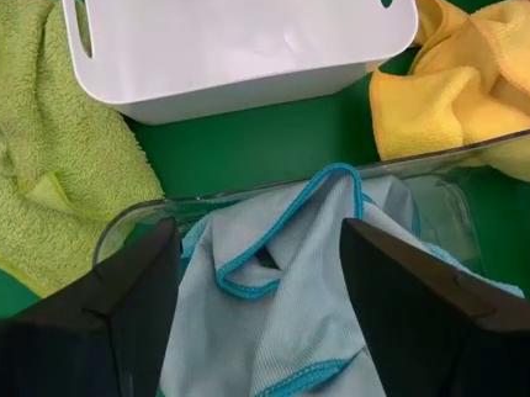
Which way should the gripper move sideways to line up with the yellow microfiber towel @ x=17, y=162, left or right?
left
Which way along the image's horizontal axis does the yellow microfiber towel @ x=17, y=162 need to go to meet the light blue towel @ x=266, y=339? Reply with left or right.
right
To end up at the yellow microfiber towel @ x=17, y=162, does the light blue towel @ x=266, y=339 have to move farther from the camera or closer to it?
farther
